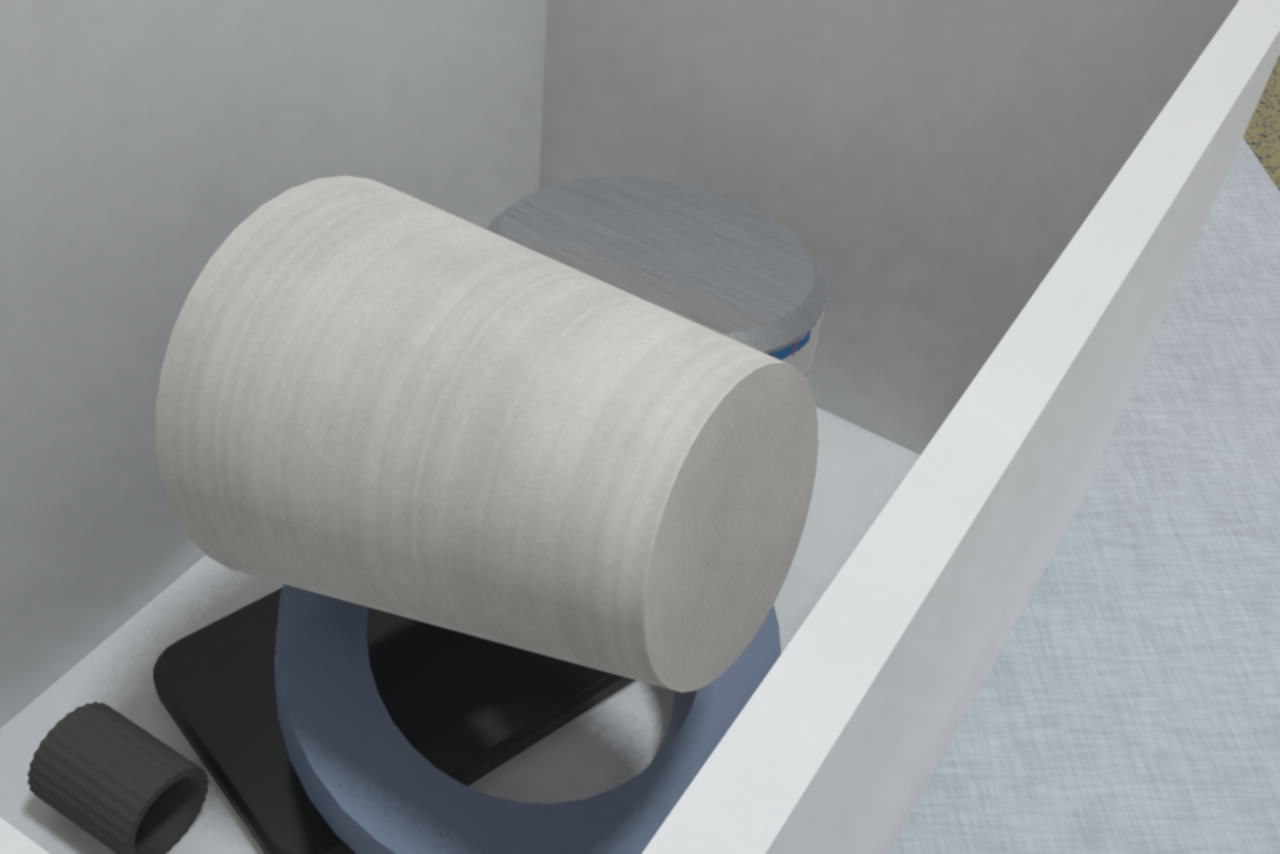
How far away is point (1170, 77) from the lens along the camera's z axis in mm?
319

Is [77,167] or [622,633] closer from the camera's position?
[622,633]

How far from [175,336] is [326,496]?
1.64 inches

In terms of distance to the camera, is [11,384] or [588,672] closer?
[11,384]

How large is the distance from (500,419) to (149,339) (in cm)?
12.8

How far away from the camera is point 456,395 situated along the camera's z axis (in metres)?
0.230

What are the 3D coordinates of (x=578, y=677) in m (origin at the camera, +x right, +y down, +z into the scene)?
(-0.015, 0.062, 0.345)

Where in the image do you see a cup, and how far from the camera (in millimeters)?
(481, 438), 226 millimeters

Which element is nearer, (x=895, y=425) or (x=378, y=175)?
(x=378, y=175)

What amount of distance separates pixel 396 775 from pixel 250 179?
0.140 m

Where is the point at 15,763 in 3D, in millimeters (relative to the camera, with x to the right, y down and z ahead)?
(-145, 78, 324)

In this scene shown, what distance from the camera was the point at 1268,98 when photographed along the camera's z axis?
2178mm

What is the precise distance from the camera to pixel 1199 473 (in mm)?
433

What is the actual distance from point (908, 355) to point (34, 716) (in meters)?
0.250

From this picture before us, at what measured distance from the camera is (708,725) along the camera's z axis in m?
0.311

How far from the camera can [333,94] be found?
1.105 ft

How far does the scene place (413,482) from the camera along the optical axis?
0.758 feet

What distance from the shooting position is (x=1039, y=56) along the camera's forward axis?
333 millimetres
